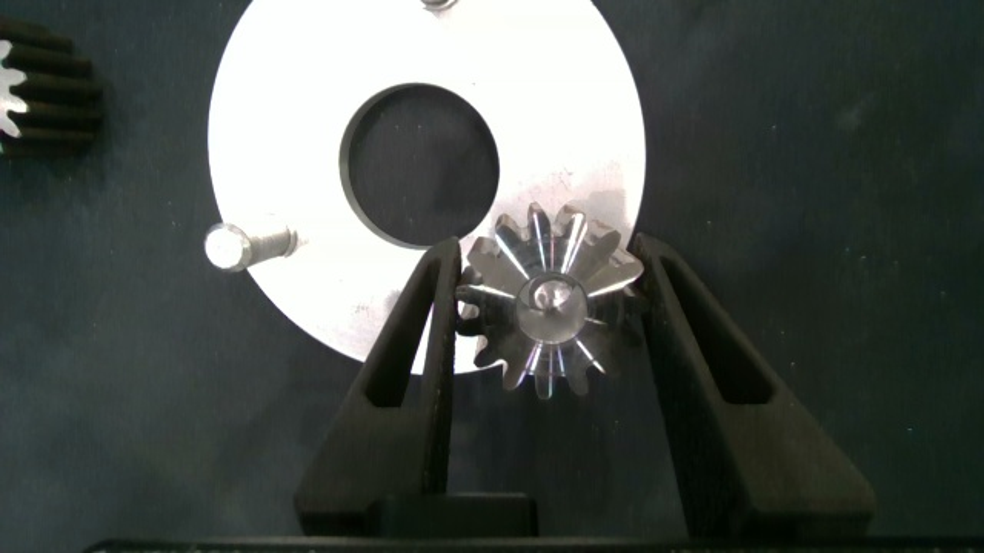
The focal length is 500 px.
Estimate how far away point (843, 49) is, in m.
0.139
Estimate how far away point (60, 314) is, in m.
0.189
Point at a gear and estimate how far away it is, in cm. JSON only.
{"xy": [551, 274], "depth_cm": 10.5}
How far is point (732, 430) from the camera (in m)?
0.072
